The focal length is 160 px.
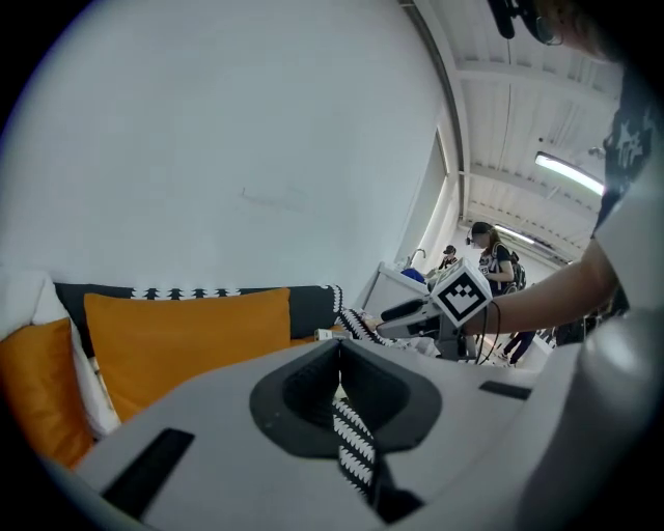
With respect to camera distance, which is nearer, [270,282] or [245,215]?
[245,215]

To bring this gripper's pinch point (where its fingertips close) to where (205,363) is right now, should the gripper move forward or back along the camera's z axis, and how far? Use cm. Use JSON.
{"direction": "forward", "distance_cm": 13.8}

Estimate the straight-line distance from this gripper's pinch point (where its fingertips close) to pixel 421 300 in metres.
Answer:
0.243

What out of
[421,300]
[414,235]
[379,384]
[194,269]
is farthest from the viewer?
[414,235]

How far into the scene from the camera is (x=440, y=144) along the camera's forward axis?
5.228 ft

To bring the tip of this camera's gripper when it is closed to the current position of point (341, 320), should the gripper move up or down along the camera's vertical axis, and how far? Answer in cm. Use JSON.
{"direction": "down", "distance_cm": 22.8}

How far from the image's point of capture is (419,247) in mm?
2462

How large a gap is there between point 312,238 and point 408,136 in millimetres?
920

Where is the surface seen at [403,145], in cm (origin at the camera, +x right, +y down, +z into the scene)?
(42.0, -72.8, 78.1)

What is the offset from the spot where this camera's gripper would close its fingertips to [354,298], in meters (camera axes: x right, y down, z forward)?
(0.128, 0.178, 0.942)

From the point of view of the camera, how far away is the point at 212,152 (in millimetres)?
273

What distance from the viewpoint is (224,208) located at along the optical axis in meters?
0.354

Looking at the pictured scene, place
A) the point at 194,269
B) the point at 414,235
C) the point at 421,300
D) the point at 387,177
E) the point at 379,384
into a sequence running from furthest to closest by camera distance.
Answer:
the point at 414,235
the point at 387,177
the point at 194,269
the point at 421,300
the point at 379,384

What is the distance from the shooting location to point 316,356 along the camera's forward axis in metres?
0.082

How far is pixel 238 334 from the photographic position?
0.327 meters

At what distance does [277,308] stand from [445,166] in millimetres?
3086

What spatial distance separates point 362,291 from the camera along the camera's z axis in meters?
1.106

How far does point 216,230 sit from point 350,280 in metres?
0.720

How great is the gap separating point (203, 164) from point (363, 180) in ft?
2.039

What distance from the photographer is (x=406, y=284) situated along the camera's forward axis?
1006mm

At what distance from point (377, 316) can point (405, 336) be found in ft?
3.028

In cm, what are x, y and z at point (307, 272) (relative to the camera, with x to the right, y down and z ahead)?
(-11.3, 3.3, 65.8)

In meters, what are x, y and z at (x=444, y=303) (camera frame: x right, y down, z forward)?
(0.158, 0.056, 0.195)

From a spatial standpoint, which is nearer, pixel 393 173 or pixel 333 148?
pixel 333 148

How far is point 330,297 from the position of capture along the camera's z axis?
731 millimetres

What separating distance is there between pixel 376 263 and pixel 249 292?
832 millimetres

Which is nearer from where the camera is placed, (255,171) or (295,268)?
(255,171)
